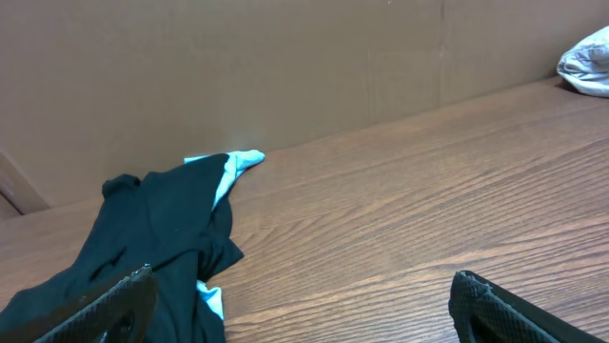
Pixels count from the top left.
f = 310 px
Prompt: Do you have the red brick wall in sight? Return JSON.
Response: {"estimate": false}

